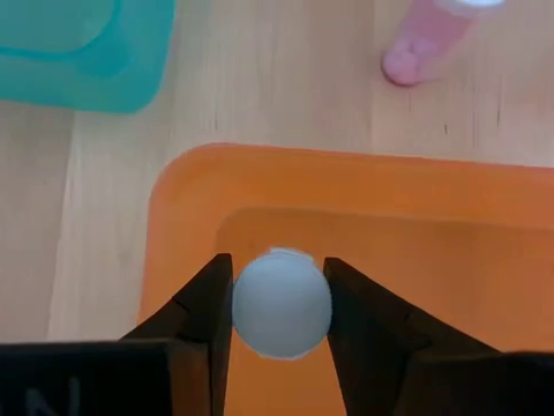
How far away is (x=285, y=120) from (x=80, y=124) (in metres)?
0.099

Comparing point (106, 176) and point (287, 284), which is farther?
point (106, 176)

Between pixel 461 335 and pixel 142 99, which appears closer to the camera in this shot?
pixel 461 335

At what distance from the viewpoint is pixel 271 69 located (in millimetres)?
180

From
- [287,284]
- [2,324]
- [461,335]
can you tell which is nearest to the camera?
[461,335]

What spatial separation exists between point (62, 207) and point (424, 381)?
0.168 meters

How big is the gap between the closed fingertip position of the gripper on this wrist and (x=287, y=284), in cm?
1.6

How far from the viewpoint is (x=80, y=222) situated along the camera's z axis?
0.168m

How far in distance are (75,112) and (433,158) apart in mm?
171

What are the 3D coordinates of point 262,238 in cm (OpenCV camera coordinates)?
(-0.7, 1.4, 17.0)

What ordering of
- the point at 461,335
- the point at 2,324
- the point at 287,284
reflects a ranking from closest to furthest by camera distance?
the point at 461,335 → the point at 287,284 → the point at 2,324

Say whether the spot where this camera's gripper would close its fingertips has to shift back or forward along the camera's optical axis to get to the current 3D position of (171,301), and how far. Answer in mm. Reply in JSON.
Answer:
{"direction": "back", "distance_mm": 36}

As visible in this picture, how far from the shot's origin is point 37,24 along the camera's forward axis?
0.178 meters

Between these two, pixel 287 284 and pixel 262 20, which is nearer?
pixel 287 284

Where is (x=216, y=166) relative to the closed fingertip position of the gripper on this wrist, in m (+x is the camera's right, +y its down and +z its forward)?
(-0.029, -0.039, 0.056)

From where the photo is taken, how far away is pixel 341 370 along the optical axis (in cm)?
8.7

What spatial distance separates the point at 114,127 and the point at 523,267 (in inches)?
7.81

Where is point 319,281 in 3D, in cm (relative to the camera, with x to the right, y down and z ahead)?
(1.0, 1.9, 9.5)

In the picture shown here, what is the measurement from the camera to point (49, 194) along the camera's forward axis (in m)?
0.169

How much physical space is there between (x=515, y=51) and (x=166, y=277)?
19.6 centimetres

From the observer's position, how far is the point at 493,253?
173mm

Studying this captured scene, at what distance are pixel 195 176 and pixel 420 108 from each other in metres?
0.110

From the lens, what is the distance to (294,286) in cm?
9.4

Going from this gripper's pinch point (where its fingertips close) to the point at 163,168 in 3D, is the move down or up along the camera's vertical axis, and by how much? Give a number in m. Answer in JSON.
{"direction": "up", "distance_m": 0.039}

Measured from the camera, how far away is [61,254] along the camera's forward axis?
165 mm

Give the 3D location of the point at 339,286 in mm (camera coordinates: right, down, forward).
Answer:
(14, 18, 87)

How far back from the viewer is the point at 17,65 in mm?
120
